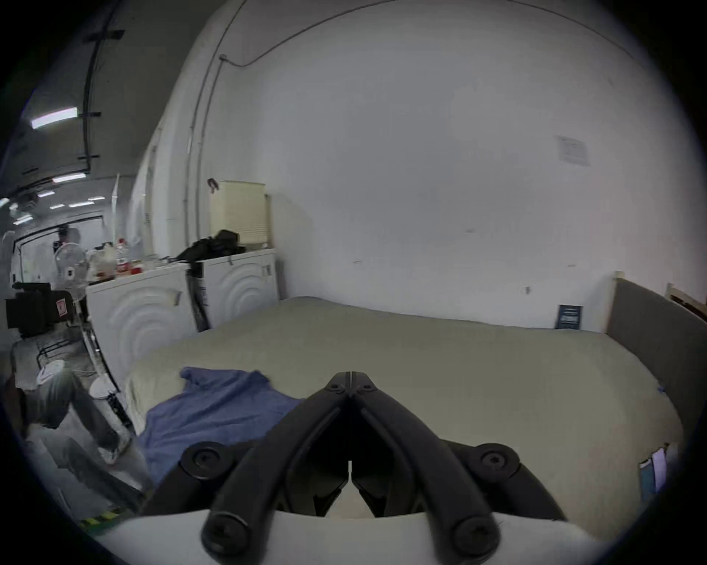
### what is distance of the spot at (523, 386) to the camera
About 44.0 centimetres.

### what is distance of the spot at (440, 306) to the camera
About 106.8 centimetres.

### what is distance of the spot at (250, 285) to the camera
About 121.6 centimetres.

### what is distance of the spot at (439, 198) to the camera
About 96.3 centimetres.

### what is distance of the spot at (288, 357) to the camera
About 68.4 centimetres.

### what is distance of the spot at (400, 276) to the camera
About 114.5 centimetres.

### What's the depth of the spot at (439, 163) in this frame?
The spot at (439, 163) sits about 91.6 centimetres away.

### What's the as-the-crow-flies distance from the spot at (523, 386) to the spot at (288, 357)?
Best guess: 77.8 centimetres.

